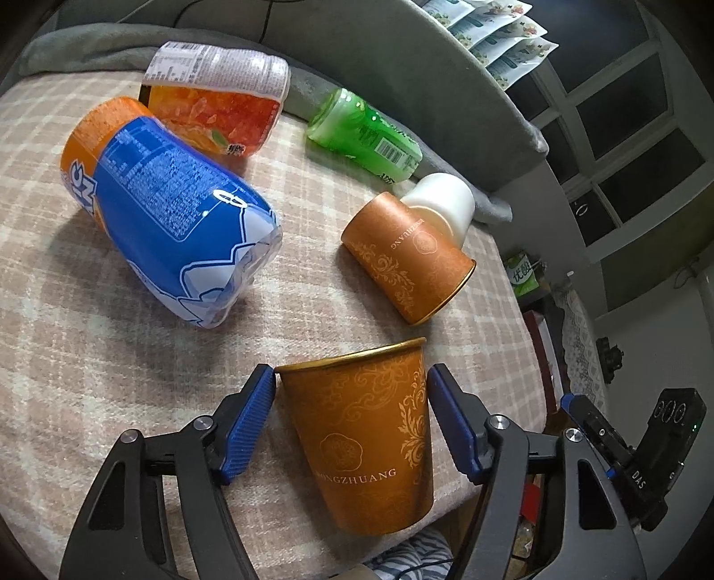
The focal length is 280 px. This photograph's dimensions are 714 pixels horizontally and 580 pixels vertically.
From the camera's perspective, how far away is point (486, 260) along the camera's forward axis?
399mm

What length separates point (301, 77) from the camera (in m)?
0.227

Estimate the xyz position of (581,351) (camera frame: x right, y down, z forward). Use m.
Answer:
(0.939, 0.224, 0.817)

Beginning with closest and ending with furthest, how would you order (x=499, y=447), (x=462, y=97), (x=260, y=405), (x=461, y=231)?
(x=499, y=447) < (x=260, y=405) < (x=461, y=231) < (x=462, y=97)

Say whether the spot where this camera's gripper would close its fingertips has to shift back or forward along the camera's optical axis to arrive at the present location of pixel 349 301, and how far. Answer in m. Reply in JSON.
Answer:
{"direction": "forward", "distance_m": 0.064}

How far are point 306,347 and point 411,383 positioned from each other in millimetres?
76

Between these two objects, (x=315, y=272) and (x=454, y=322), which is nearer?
(x=315, y=272)

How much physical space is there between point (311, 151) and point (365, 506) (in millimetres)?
288

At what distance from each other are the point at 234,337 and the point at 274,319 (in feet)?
0.089

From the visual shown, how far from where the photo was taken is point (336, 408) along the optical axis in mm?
95

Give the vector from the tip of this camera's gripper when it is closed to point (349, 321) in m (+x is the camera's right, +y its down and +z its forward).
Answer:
(-0.002, -0.018, 0.057)

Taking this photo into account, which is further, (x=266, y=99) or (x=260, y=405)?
(x=266, y=99)

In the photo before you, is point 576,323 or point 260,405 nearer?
point 260,405

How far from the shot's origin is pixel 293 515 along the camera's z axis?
0.108 m

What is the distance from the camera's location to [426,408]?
0.364 ft

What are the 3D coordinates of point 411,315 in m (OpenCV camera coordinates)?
(0.041, 0.013, 0.189)

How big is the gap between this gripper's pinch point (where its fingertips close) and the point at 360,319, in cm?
6.6

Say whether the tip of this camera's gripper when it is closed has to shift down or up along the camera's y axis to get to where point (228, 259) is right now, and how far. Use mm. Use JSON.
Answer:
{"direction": "up", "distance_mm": 48}

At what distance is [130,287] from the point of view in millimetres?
108

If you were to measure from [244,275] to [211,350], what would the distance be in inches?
2.06

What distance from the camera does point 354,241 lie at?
7.57 inches

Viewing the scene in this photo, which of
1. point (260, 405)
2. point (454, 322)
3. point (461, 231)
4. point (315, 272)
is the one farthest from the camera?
point (454, 322)

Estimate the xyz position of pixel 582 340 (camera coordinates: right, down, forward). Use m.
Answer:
(0.947, 0.178, 0.825)

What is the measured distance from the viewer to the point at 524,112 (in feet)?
3.175

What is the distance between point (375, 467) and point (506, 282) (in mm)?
424

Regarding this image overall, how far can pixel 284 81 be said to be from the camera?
0.443 feet

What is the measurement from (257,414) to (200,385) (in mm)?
42
